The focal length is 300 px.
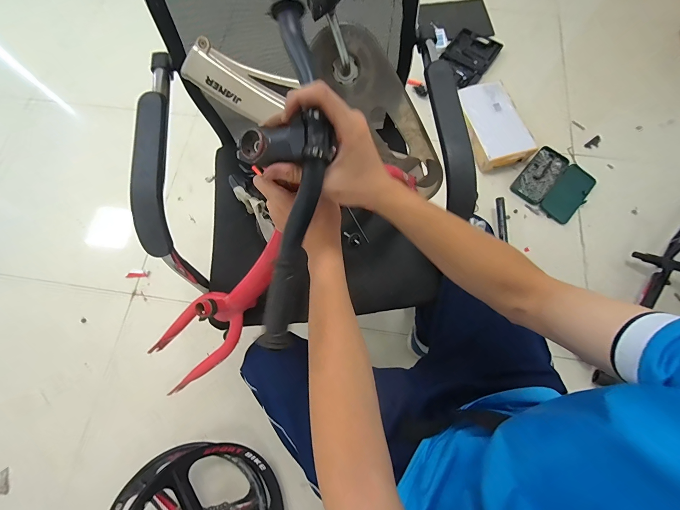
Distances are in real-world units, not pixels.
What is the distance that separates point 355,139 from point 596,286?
51.83 inches

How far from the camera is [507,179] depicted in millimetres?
1153

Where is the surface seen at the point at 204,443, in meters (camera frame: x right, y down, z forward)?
(-0.394, 0.548, 0.864)

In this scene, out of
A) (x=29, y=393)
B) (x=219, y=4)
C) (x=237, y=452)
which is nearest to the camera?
(x=219, y=4)

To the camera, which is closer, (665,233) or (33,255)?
(665,233)

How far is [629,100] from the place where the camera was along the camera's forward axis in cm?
123.6

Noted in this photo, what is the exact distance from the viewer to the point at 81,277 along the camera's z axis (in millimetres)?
1648

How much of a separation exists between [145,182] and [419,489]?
602 mm

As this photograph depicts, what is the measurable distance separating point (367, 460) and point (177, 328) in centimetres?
53.6

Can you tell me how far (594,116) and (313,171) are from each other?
1543 mm

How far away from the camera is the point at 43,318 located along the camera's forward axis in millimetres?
1053

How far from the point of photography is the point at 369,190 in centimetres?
30.4

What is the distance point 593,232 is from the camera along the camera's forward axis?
43.58 inches

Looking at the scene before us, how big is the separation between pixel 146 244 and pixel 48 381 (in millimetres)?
958

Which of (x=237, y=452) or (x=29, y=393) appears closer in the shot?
(x=237, y=452)

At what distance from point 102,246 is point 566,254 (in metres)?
2.29

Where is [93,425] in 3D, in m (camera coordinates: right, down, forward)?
(-0.802, 0.555, 0.965)

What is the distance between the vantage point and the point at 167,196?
1.18 meters

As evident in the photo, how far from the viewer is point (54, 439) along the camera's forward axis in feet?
3.09

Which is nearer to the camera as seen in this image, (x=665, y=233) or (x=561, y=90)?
(x=665, y=233)

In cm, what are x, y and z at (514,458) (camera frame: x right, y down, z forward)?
(17.7, 20.7, 30.1)

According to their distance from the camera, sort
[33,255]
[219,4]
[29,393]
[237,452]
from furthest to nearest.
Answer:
1. [33,255]
2. [29,393]
3. [237,452]
4. [219,4]

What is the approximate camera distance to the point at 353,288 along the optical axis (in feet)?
1.98
